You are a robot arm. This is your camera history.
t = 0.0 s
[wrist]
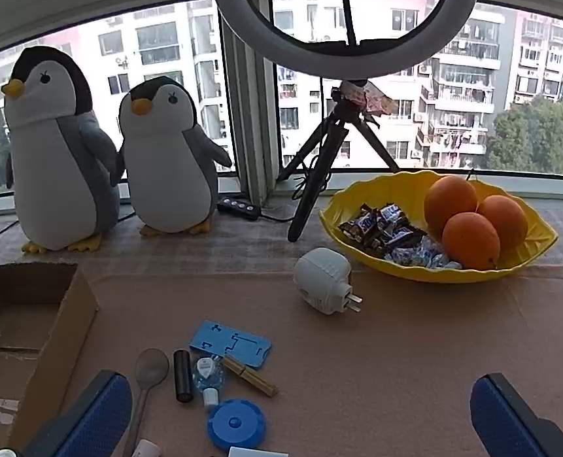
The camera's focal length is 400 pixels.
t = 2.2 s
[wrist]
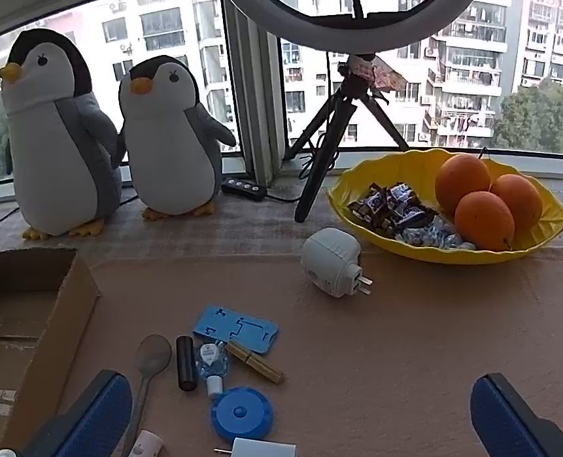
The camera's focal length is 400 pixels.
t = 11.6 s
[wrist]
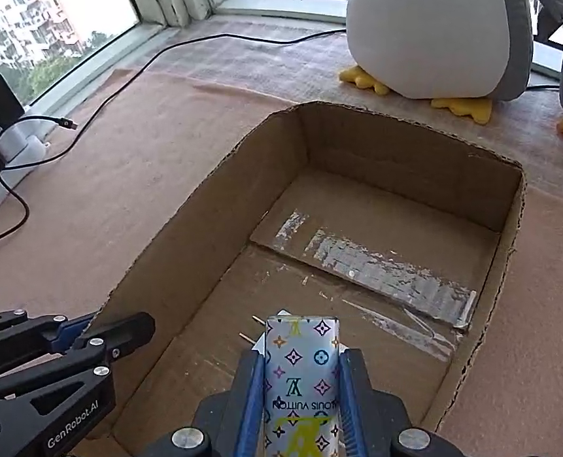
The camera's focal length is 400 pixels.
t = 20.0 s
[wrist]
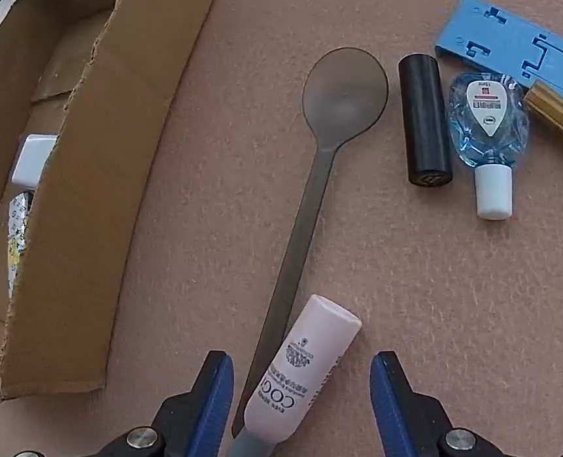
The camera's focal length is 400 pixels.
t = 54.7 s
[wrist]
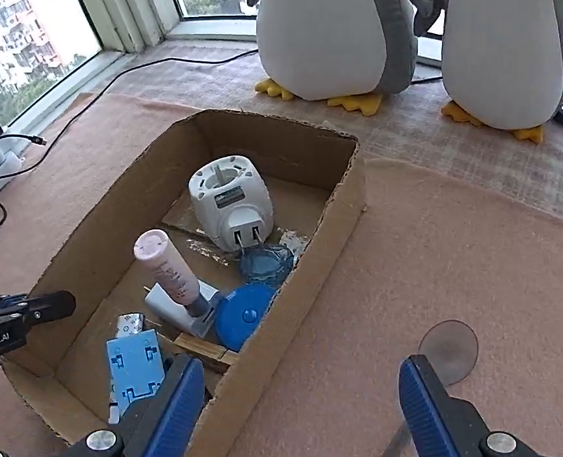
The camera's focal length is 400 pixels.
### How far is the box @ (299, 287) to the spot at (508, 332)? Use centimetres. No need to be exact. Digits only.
14

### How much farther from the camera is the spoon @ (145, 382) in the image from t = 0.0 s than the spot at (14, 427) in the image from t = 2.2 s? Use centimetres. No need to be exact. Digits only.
11

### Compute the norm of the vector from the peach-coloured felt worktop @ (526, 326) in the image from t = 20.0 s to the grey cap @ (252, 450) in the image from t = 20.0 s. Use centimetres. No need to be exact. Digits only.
11

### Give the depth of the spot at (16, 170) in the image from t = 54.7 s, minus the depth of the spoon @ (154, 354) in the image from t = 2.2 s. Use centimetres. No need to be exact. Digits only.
15

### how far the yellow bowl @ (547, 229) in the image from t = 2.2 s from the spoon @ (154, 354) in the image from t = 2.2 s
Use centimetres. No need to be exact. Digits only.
47

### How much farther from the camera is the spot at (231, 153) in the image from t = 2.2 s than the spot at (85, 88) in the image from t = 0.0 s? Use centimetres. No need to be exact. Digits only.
13

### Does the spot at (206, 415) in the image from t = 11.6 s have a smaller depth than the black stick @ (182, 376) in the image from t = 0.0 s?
Yes.

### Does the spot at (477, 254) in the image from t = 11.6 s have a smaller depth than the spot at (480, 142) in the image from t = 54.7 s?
Yes.

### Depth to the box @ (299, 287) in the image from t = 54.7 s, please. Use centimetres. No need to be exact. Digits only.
23

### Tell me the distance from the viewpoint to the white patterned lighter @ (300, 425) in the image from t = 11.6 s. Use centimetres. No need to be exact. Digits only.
10

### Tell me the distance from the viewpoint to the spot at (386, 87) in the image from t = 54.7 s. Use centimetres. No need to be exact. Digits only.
38

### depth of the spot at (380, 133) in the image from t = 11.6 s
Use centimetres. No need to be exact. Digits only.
25

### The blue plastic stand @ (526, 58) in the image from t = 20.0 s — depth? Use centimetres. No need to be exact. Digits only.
13

